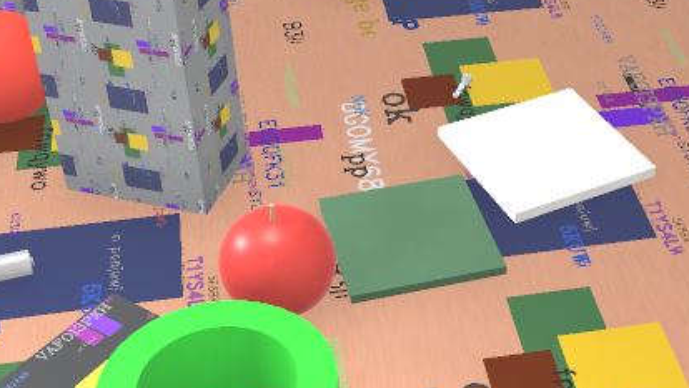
How far is pixel (x=646, y=34) from me, looking through this camera, in inches? Answer in JSON. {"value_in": 36.7}
Estimate the camera's range to pixel (x=97, y=37). Answer in inches. Answer in JSON. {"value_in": 28.7}
Tell me how far it is between the tile at (x=410, y=238) and the box at (x=137, y=60). Answer in inches. Answer in JSON. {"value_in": 7.3}
Which is the more faraway one, pixel (x=325, y=383) or the box at (x=137, y=60)? Answer in JSON. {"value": "box at (x=137, y=60)"}
Measure pixel (x=568, y=197) to pixel (x=646, y=34), straight line. Answer in inches. Answer in JSON. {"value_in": 8.6}
From this vantage point, how far off is pixel (x=70, y=378), in inches? Answer in JSON. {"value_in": 26.9}
